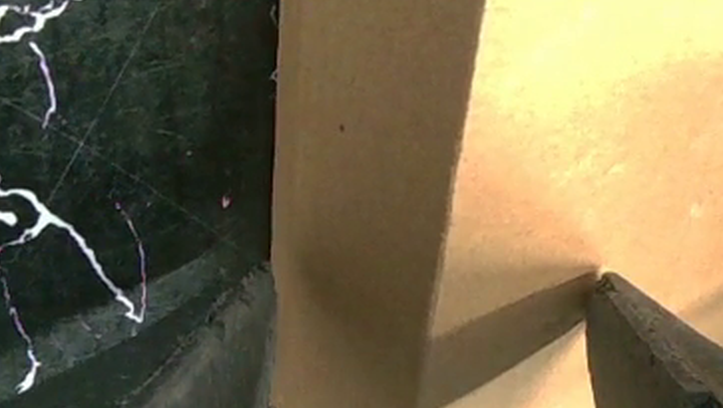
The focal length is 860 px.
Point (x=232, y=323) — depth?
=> 12.3 cm
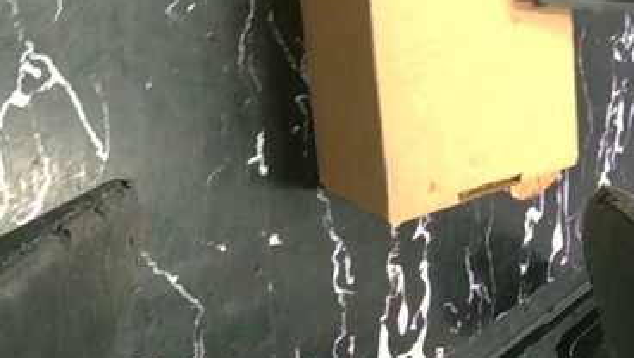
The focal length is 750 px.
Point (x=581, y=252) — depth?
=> 50.6 cm
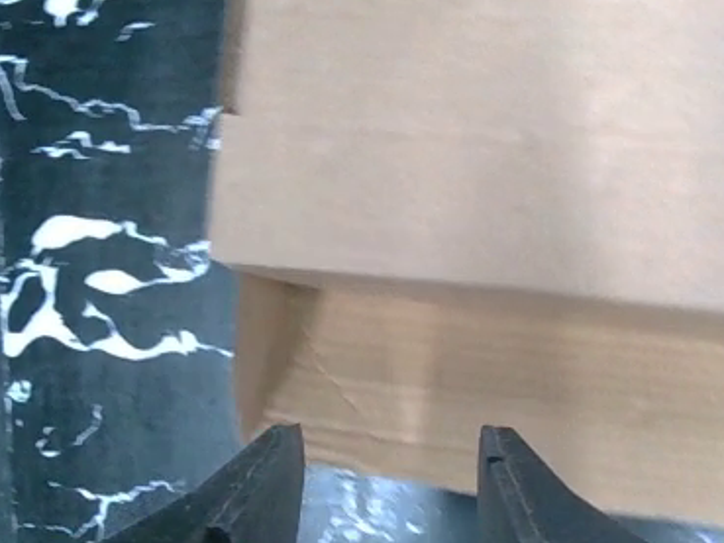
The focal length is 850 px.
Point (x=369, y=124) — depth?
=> 17.3 cm
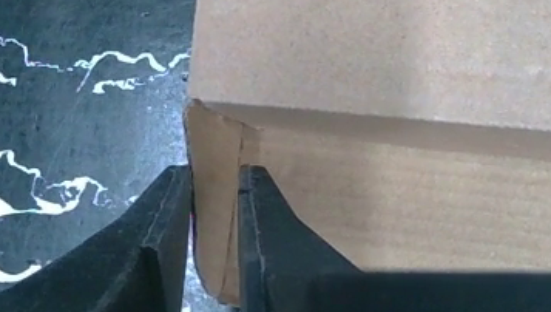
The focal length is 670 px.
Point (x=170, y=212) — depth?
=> 11.5 cm
